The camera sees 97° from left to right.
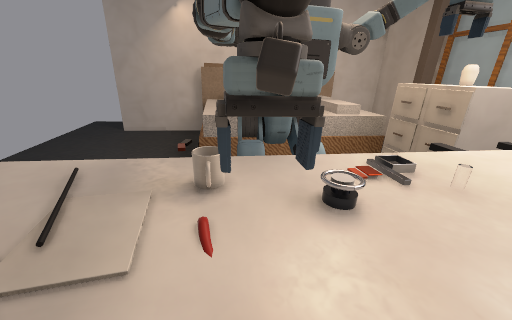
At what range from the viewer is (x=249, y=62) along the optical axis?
0.668 feet

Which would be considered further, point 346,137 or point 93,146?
point 93,146

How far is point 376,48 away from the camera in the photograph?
433.5cm

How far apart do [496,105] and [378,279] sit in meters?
2.206

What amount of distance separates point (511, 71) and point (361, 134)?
1.639 meters

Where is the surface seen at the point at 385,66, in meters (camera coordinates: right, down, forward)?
(2.474, -1.786, 4.356)

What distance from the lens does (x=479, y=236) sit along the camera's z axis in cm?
46.0

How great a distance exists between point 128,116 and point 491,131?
4709 millimetres

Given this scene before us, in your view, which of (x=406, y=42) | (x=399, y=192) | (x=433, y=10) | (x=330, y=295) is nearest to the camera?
(x=330, y=295)

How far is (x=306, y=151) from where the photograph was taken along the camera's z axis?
258 mm

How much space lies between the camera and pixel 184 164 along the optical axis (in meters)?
0.762

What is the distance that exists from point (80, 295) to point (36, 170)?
22.58 inches

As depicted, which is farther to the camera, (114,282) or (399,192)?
(399,192)

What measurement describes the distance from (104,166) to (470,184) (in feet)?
3.720

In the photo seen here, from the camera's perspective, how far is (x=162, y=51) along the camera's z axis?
12.355ft

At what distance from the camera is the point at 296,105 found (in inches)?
8.86

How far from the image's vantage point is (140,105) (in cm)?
399.8

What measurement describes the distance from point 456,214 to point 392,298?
1.160ft

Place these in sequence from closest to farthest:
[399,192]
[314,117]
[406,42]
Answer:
[314,117] < [399,192] < [406,42]

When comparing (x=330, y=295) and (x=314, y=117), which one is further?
(x=330, y=295)

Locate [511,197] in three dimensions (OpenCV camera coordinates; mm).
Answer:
(698, 102, 623)

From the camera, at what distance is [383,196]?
603 millimetres

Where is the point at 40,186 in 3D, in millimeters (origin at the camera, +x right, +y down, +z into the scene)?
(-556, 68, 588)
